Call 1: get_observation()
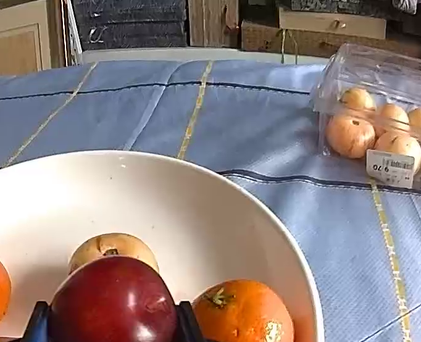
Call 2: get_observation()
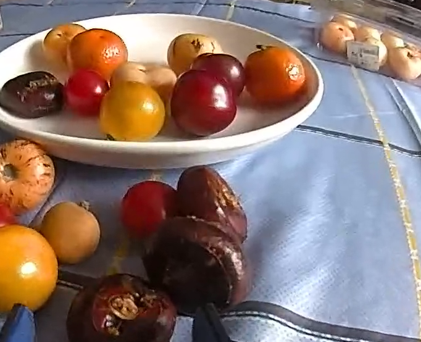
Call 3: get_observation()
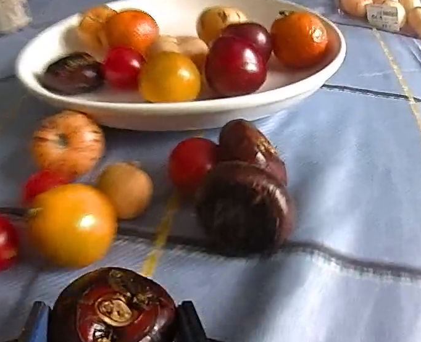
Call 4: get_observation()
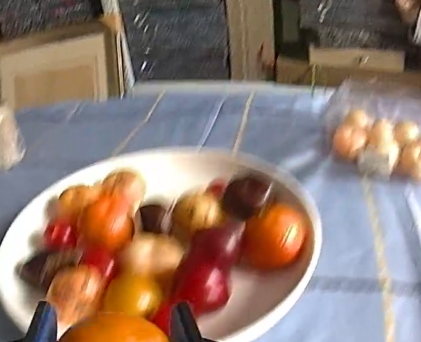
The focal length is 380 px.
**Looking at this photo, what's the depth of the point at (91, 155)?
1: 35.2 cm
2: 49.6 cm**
2

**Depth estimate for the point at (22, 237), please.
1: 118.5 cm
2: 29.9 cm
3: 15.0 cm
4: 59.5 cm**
2

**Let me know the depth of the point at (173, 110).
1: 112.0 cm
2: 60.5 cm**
2

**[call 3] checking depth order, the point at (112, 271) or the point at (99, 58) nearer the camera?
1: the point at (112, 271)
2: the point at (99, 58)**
1

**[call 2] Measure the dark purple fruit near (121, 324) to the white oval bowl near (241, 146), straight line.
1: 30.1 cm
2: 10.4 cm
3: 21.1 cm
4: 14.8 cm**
2

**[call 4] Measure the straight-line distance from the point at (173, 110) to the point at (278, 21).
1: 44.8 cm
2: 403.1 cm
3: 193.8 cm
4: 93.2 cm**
4

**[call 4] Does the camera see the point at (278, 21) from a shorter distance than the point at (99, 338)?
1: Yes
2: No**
2

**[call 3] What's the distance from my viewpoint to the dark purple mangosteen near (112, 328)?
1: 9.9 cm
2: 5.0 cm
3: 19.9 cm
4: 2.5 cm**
1

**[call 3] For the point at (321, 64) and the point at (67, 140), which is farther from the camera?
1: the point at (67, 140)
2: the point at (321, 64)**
2

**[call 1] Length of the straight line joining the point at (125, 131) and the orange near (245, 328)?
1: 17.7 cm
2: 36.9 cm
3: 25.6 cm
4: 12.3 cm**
3

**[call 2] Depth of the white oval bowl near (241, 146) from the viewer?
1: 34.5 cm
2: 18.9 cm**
2

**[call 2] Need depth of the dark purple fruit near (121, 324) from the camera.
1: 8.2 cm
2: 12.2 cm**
2

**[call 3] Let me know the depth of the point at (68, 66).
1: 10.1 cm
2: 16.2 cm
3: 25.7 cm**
3

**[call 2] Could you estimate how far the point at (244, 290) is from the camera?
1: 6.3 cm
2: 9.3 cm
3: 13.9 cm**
3

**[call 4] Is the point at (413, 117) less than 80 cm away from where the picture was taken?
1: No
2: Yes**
2

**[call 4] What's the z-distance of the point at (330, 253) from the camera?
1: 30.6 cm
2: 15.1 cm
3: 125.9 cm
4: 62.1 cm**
1

